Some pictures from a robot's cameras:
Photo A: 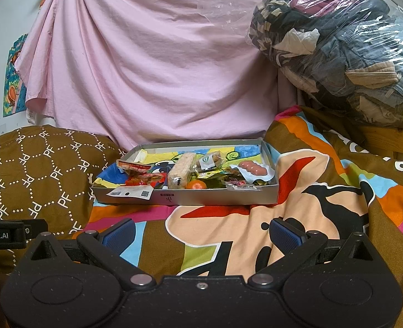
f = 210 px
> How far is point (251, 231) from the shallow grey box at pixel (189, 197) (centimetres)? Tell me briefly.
Approximately 11.3cm.
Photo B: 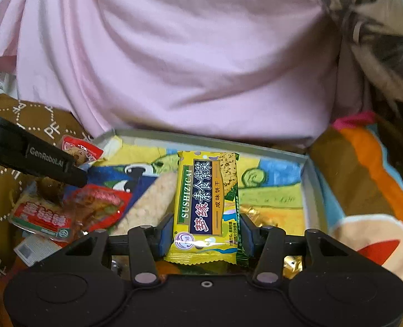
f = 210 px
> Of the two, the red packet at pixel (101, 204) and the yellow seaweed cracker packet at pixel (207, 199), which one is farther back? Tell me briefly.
My answer is the red packet.
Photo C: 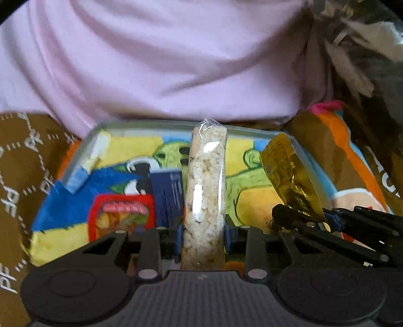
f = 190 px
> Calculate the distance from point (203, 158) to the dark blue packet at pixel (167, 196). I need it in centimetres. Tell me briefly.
Somewhere around 11.1cm.
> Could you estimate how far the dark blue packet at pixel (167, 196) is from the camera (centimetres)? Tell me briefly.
Around 22.4cm.
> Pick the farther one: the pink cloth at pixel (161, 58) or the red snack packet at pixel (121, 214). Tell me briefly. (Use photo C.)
The pink cloth is farther.
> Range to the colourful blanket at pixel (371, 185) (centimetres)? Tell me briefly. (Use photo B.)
Roughly 18.3cm.
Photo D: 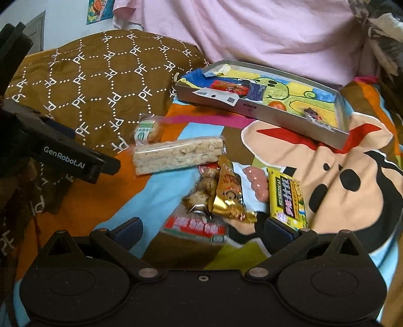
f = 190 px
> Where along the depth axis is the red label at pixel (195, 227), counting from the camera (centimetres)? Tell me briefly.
Somewhere near 18.6cm.
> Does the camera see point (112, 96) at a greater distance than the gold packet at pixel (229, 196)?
Yes.
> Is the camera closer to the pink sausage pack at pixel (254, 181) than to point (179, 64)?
Yes.
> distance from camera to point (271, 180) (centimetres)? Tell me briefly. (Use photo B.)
About 28.5cm from the camera.
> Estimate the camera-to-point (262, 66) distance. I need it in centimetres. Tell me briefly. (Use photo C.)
I'd estimate 32.3cm.
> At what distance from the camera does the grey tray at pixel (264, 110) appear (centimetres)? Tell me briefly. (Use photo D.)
Somewhere near 29.5cm.
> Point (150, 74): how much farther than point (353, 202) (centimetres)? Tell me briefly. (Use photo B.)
by 16.3cm
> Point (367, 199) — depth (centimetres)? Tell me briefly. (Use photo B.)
The camera is 17.3cm from point (367, 199).
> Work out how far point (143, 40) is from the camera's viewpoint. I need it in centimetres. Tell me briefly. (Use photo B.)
Close to 32.7cm.
